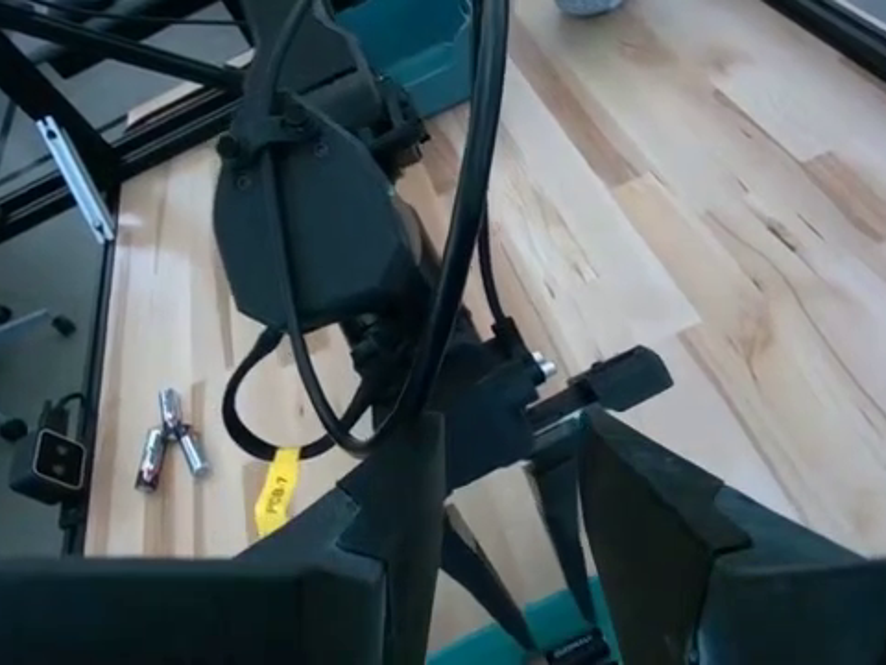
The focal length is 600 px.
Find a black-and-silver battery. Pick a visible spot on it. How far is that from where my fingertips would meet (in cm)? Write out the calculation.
Where the fingertips would meet: pixel (506, 440), depth ≈ 10.9 cm
Black-and-silver battery: pixel (155, 442), depth ≈ 48.7 cm
Forward = object depth − fingertip depth = 48.7 − 10.9 = 37.8 cm
Right of the fingertips ≈ -25.0 cm
Down from the fingertips ≈ 6.7 cm
Straight-line distance = √(forward² + right² + down²) = √(37.8² + (-25.0)² + 6.7²) = 45.8 cm
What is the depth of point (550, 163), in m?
0.540
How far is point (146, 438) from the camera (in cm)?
49.3
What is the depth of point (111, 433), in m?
0.524
